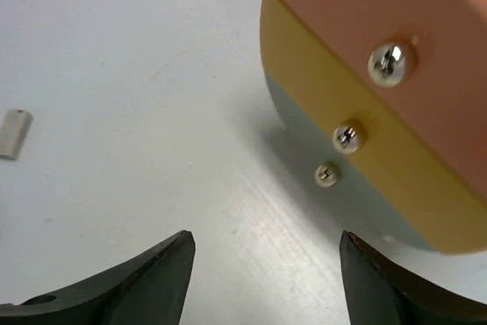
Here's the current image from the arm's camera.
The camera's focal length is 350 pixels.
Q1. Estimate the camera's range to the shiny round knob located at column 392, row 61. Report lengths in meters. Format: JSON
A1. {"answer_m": 0.162}

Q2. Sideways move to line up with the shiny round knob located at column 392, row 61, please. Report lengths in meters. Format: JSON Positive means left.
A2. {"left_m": -0.059}

